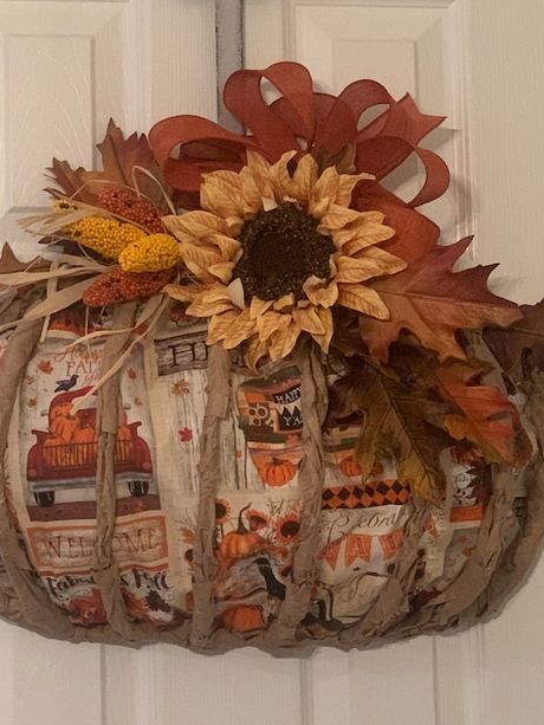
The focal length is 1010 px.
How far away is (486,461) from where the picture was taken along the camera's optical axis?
0.78 meters

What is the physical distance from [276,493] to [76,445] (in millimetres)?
148

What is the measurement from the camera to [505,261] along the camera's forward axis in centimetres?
90

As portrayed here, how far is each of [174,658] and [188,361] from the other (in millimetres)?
274

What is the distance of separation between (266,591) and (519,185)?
0.42 metres

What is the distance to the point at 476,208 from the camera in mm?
896

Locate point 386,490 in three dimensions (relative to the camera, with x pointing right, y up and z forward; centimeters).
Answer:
(8, -9, 75)

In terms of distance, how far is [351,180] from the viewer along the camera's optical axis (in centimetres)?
76

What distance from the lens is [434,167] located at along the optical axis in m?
0.81

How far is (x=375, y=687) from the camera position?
889 millimetres

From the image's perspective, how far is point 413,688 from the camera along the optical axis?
2.93 ft

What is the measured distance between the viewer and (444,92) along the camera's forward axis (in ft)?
2.93

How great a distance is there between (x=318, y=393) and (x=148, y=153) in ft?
0.80

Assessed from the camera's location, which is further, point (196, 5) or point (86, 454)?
point (196, 5)

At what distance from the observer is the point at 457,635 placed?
90 cm

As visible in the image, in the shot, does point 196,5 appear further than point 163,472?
Yes

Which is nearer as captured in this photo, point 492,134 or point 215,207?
point 215,207

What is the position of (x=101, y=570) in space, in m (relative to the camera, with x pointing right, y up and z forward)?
(-0.12, -0.15, 0.74)

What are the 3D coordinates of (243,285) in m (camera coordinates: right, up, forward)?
(-0.02, 0.06, 0.74)

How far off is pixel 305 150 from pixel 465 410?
24 cm

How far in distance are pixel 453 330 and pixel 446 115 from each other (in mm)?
242
